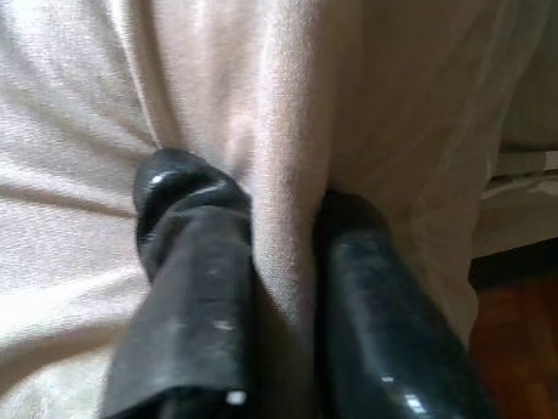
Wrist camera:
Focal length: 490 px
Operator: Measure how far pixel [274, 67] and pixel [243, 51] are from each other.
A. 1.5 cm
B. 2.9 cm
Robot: A.
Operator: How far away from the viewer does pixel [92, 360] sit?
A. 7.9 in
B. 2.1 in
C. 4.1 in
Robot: C.
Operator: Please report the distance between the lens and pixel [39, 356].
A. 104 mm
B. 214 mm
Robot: A.
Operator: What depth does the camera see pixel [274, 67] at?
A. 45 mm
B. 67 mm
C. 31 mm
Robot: B.
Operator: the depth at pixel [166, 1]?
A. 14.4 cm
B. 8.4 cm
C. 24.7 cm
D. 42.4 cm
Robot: B.
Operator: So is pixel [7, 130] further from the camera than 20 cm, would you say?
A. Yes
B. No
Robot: B.
